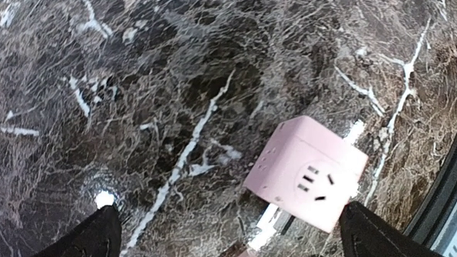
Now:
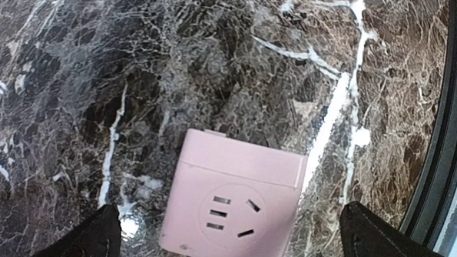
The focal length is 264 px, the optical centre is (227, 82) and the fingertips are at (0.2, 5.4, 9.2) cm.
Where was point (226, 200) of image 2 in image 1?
[315, 171]
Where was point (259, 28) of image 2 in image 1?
[340, 61]
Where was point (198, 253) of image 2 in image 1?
[286, 205]
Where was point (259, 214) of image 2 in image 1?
[332, 187]
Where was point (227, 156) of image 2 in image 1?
[325, 141]
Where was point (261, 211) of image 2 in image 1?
[334, 185]
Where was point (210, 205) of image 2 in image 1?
[304, 171]
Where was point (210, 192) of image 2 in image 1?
[307, 162]
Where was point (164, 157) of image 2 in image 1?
[250, 135]
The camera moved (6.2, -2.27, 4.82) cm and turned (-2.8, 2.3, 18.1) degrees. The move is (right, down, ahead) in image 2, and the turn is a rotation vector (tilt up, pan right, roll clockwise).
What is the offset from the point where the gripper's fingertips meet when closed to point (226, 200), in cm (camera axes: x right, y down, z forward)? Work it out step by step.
Same point in image 1: (315, 171)
Lens distortion: too large to triangulate
Depth ≈ 10.7 cm
Right of the camera ≈ -0.1 cm
Down from the camera ≈ 5.1 cm
Offset = (right, down, depth) - fingertips = (-0.1, 5.1, 10.7) - (0.2, 5.4, 9.2) = (-0.3, -0.3, 1.5) cm
Between the fingers? maybe
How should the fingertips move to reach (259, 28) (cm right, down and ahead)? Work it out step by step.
Same point in image 1: (340, 61)
Lens distortion: too large to triangulate
Depth ≈ 19.1 cm
Right of the camera = (x - centre x) * depth / focal length = (259 - 227) * 19.1 / 264 = 2.3 cm
Down from the camera = (y - centre y) * depth / focal length = (28 - 82) * 19.1 / 264 = -3.9 cm
Offset = (right, down, depth) - fingertips = (2.3, -3.9, 19.1) - (0.2, 5.4, 9.2) = (2.1, -9.3, 9.9) cm
Between the fingers? no
